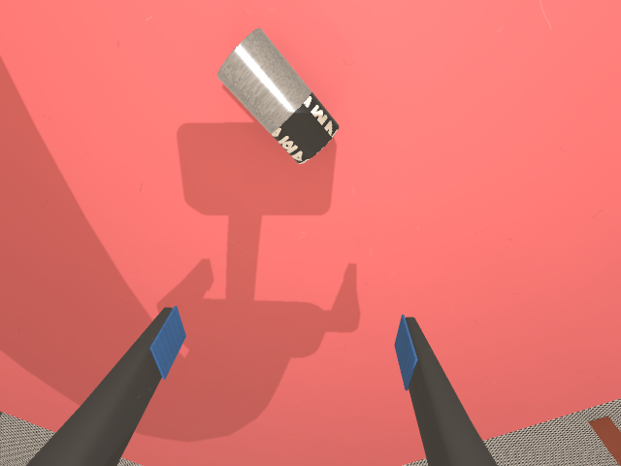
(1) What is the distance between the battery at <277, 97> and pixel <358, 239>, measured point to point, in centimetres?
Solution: 9.7 centimetres
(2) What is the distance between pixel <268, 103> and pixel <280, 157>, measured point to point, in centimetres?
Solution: 4.0 centimetres
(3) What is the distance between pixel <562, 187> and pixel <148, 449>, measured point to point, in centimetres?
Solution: 47.1 centimetres
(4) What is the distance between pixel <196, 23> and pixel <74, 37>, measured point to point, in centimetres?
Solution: 5.6 centimetres
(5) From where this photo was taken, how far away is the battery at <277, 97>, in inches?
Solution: 4.6 inches
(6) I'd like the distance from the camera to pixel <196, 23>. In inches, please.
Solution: 4.9 inches
